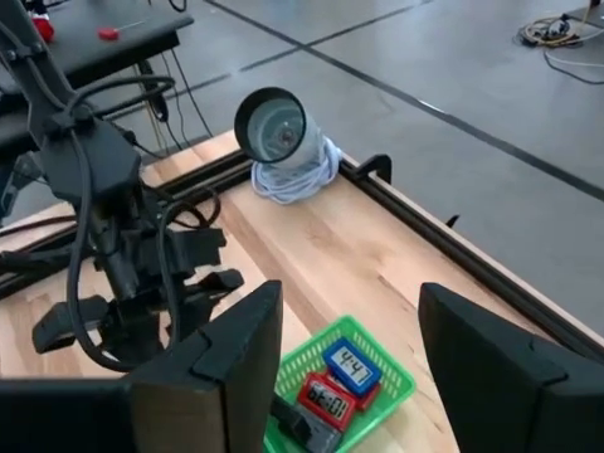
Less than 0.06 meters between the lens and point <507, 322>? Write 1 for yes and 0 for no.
0
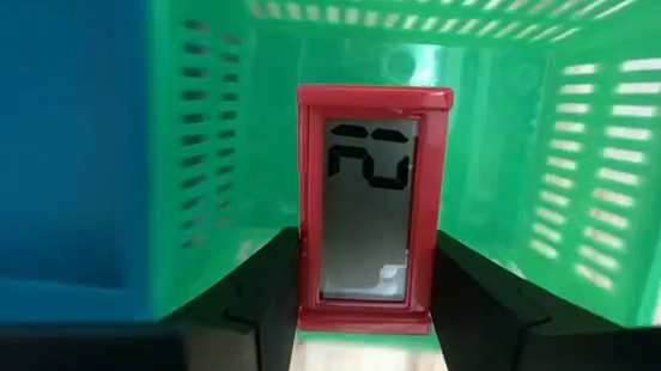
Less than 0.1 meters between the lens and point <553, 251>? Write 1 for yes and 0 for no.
0
